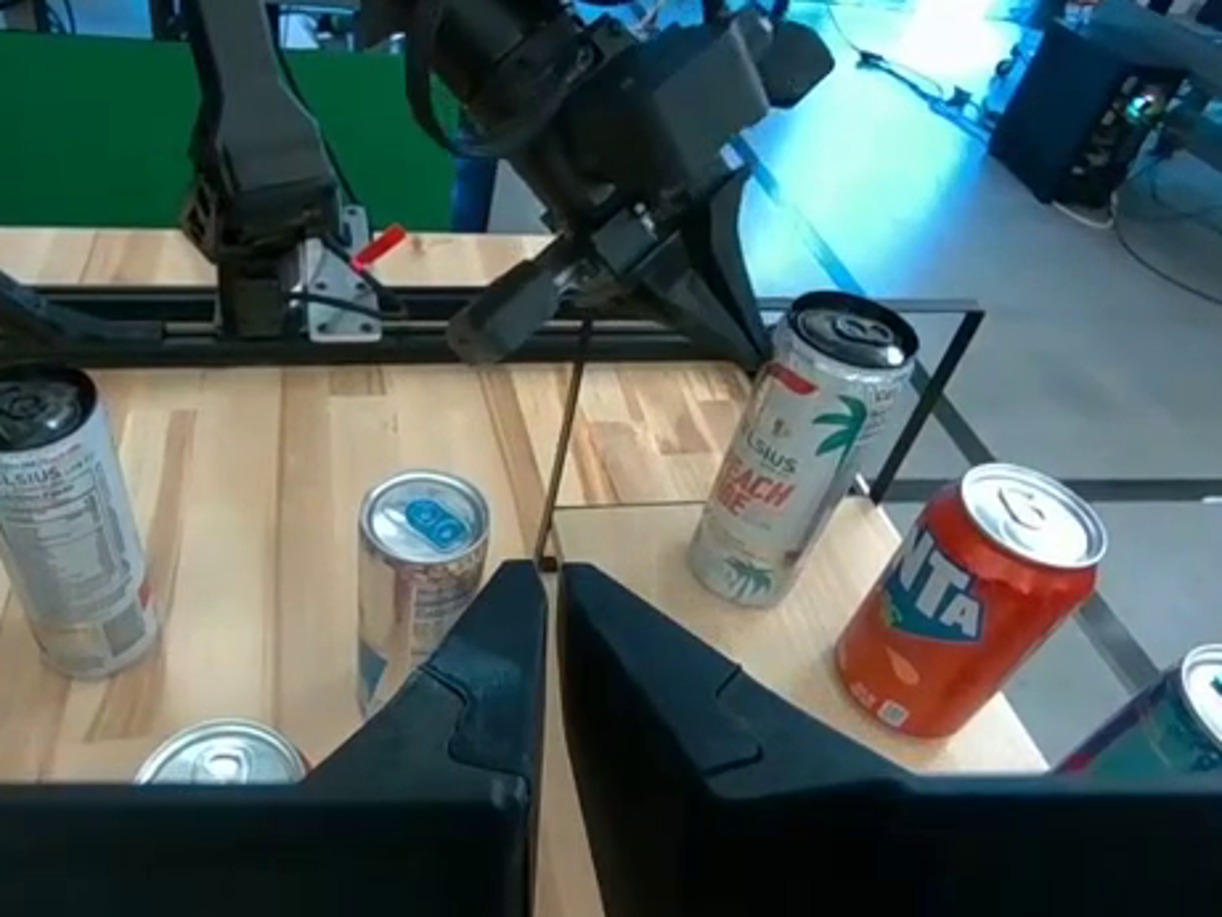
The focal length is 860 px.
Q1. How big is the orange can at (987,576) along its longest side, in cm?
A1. 12.6 centimetres

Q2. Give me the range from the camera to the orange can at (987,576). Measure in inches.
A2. 12.7 inches

